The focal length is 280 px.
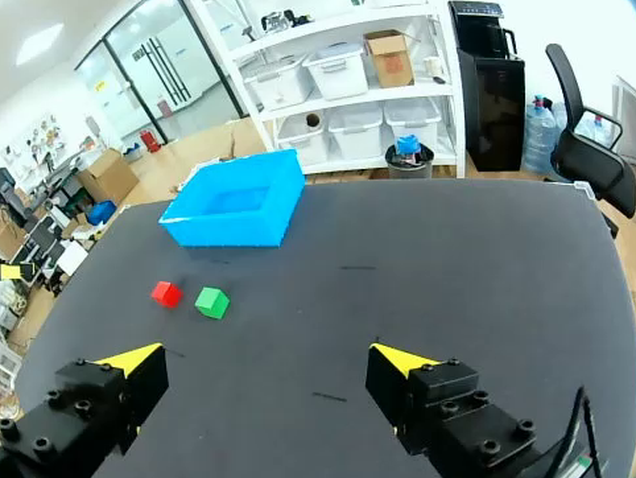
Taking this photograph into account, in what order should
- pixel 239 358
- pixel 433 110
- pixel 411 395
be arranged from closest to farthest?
pixel 411 395 → pixel 239 358 → pixel 433 110

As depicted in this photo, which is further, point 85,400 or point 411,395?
point 411,395

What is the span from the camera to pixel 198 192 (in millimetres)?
527

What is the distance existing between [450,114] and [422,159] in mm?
382

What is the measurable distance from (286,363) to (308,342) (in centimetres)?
3.3

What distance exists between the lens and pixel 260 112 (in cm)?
145.9

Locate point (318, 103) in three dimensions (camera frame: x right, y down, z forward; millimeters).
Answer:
(21, -690, 1311)

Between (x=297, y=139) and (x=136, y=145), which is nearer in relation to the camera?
(x=297, y=139)

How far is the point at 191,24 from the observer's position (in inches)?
94.73

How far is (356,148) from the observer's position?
151.0cm

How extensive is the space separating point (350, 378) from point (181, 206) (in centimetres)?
42.4

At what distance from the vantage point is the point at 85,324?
0.407m

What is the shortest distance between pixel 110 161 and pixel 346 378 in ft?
12.503

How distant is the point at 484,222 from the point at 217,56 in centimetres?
360.7

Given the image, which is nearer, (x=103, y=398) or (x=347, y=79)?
(x=103, y=398)

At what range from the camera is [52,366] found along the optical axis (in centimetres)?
34.1

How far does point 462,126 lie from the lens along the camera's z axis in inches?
47.36

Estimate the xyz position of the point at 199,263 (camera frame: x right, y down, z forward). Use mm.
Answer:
(-196, 40, 436)

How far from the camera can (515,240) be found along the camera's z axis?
296mm

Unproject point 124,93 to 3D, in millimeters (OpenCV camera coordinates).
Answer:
(-2896, -2364, 3139)

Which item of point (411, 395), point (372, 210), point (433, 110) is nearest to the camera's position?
point (411, 395)

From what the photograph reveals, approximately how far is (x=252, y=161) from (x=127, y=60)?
423.1 centimetres

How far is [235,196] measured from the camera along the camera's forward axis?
54.6cm
